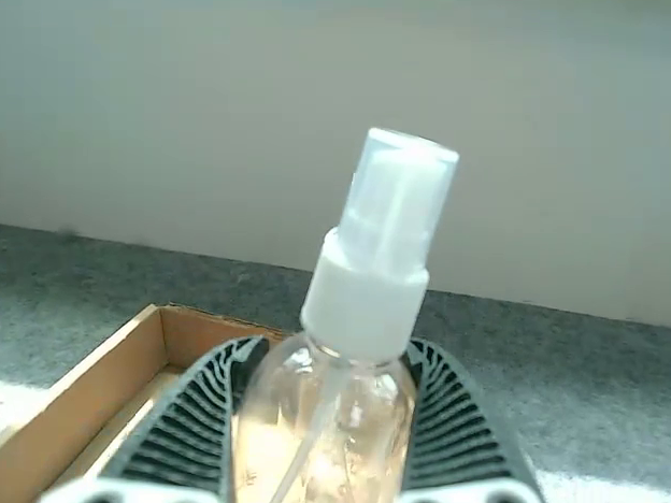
Operator: between the cardboard box at x=87, y=417 and the spot at pixel x=74, y=180 which is further from camera
Robot: spot at pixel x=74, y=180
Operator: how much further back is the spot at pixel x=538, y=205 compared to the spot at pixel x=133, y=454
Answer in centimeters. Digits only.
Robot: 27.8
Operator: what depth is the spot at pixel x=166, y=28 at
Answer in centimeters. Digits only.
Robot: 33.0
Operator: please estimate depth for the spot at pixel x=483, y=356
Answer in centimeters. Digits only.
Robot: 32.9
Operator: The cardboard box at x=87, y=417 to the spot at pixel x=483, y=356, how far (centimeters)? Digits only.
Robot: 23.8
Operator: Tell me the distance from the camera to the spot at pixel x=547, y=111. Answer in centimeters. Digits only.
Robot: 32.7
